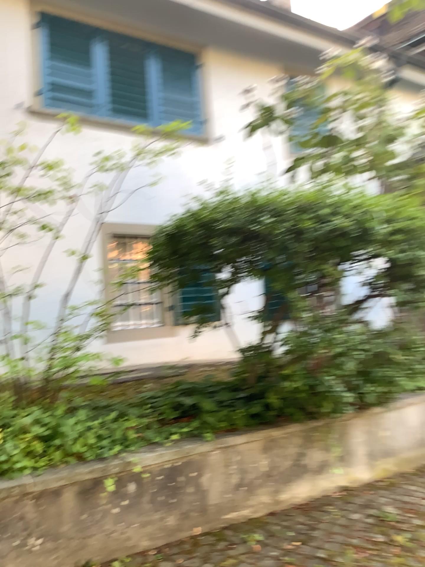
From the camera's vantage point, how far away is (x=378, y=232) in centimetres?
267

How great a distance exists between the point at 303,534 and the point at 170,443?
888mm

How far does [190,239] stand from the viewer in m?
2.81

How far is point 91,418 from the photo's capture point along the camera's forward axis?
2840 millimetres

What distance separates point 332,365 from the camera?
2.87 meters

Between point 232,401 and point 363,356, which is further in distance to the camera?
point 232,401

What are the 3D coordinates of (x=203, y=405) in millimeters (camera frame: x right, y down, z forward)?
(-52, 850, 3123)

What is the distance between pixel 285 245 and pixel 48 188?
1336mm

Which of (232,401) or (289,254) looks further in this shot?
(232,401)

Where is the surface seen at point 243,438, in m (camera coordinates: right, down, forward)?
(0.20, 0.99, 2.88)

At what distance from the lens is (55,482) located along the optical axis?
2260 millimetres

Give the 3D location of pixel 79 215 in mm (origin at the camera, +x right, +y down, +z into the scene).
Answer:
(-860, -407, 3068)

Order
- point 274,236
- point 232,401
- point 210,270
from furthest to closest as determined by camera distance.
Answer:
point 232,401, point 210,270, point 274,236

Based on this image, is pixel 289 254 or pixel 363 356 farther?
pixel 363 356

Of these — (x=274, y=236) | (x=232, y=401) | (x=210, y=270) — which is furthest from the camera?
(x=232, y=401)

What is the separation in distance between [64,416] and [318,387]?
4.91ft

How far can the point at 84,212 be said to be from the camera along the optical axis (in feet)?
10.1

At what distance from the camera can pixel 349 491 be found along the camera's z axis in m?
3.19

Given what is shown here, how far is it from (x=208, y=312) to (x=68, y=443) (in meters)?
1.37

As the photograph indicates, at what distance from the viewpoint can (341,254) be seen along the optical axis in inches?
105

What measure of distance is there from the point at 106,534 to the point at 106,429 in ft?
1.74

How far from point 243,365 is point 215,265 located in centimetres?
74

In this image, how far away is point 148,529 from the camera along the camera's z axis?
251cm
